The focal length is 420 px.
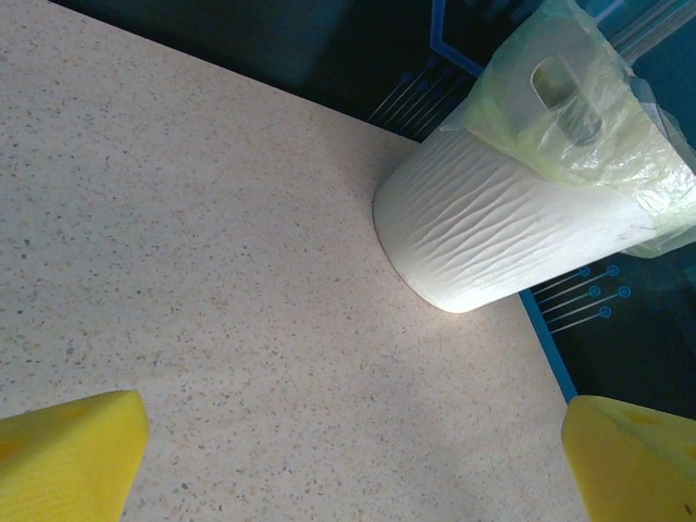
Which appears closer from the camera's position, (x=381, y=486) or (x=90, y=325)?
(x=90, y=325)

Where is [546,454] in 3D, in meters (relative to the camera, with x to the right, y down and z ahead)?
(0.258, 0.252, 0.546)

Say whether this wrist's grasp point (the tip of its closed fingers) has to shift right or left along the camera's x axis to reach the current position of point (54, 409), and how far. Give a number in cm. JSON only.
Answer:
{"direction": "left", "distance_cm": 5.7}

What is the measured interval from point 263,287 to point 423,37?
1.373 ft

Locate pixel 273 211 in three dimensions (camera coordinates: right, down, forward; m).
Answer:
(-0.079, -0.052, 0.451)

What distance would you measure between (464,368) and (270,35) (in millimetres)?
474

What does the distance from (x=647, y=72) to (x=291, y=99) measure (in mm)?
552

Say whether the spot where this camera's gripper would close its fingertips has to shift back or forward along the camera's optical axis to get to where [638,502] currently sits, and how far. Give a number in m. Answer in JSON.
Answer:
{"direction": "back", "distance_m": 0.023}

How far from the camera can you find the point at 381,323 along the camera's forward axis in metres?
0.472

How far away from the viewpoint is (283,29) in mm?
511

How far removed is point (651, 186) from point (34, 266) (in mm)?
477

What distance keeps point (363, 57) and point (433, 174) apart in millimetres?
225

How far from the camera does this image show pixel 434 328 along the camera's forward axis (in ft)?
1.726

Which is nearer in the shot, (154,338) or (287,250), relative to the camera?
(154,338)

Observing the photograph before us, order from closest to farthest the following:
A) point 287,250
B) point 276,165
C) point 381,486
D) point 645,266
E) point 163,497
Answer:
1. point 163,497
2. point 381,486
3. point 287,250
4. point 276,165
5. point 645,266

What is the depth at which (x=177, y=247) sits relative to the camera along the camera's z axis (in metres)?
0.362

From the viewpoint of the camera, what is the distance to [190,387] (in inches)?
12.36

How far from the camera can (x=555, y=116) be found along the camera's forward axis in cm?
34.4

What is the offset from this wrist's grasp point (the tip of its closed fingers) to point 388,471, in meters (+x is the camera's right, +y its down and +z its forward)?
(0.036, 0.159, 0.292)

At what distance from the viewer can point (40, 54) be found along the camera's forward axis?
0.367 metres

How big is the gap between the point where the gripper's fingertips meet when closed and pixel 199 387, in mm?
259

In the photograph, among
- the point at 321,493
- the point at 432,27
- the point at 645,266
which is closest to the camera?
the point at 321,493

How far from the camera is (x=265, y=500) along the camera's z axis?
0.308 m

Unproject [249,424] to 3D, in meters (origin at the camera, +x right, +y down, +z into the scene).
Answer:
(-0.076, 0.128, 0.328)

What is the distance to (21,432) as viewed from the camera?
0.071m

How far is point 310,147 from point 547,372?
19.27 inches

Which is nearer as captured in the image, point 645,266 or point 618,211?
point 618,211
